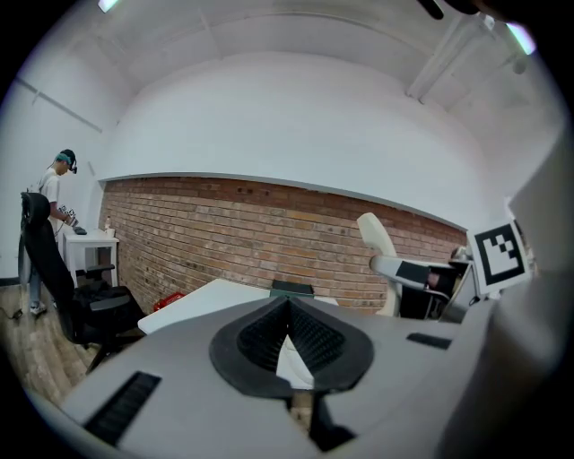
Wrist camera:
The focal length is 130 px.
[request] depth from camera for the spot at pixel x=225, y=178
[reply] In this image, the depth of the spot at pixel x=225, y=178 is roughly 902 mm.
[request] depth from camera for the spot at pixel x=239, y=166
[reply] In this image, the depth of the spot at pixel x=239, y=166 is roughly 758 mm.
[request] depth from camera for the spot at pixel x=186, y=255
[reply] In this image, the depth of the spot at pixel x=186, y=255 is roughly 882 mm.
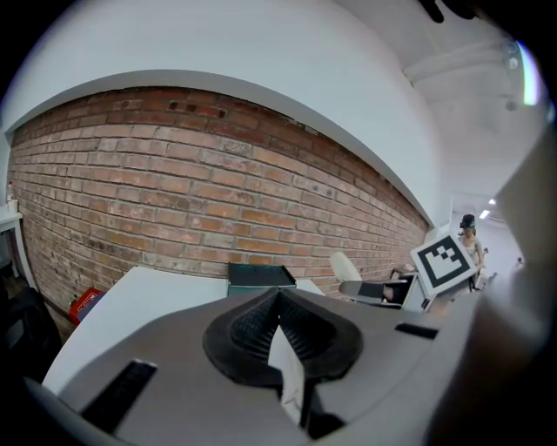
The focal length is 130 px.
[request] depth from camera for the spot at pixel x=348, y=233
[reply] In this image, the depth of the spot at pixel x=348, y=233 is roughly 703 mm.
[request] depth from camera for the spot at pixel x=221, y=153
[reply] In this image, the depth of the spot at pixel x=221, y=153 is roughly 414 mm.
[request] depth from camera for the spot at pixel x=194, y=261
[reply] In this image, the depth of the spot at pixel x=194, y=261 is roughly 450 mm.
